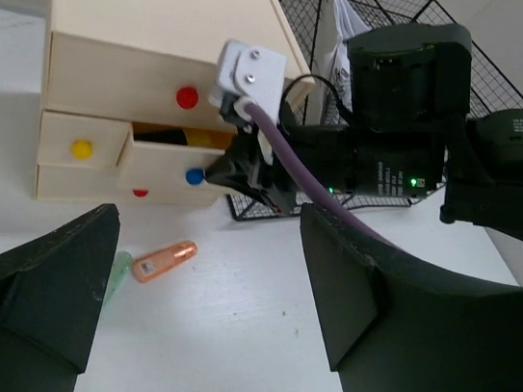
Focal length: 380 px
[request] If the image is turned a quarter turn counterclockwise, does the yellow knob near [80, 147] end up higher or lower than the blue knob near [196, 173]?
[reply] lower
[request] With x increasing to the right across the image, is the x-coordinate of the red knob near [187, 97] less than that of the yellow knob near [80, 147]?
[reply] no
